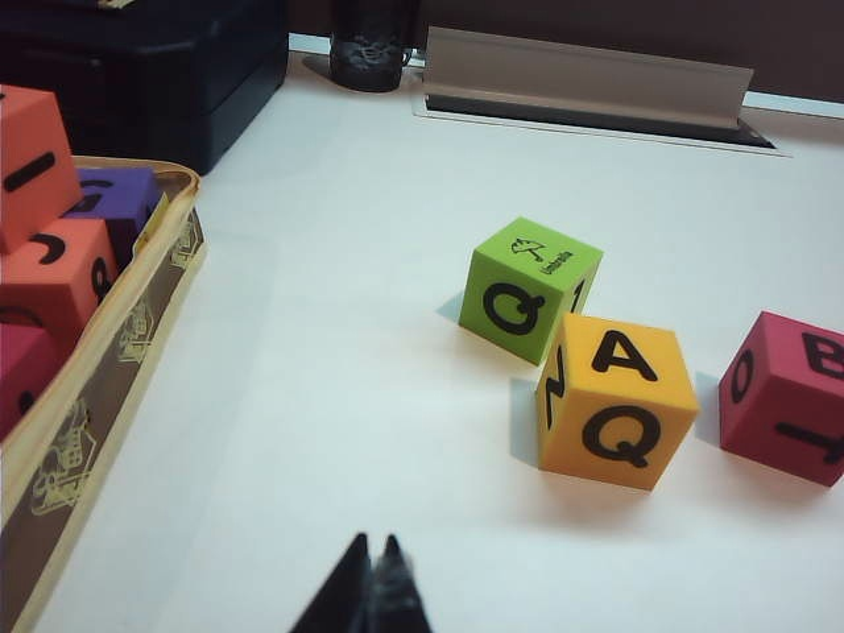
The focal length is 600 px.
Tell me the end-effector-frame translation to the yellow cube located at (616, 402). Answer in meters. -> 0.079 m right; 0.063 m down; 0.124 m forward
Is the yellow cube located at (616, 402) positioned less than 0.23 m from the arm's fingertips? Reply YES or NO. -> YES
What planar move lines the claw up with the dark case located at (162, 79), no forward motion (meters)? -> 0.161 m left; 0.028 m up
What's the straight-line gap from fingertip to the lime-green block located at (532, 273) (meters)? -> 0.214 m
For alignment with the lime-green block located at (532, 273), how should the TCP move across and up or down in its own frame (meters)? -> 0.056 m right; 0.043 m down
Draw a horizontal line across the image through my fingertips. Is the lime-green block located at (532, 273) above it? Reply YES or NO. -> YES
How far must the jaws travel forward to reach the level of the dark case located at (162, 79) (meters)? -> 0.331 m
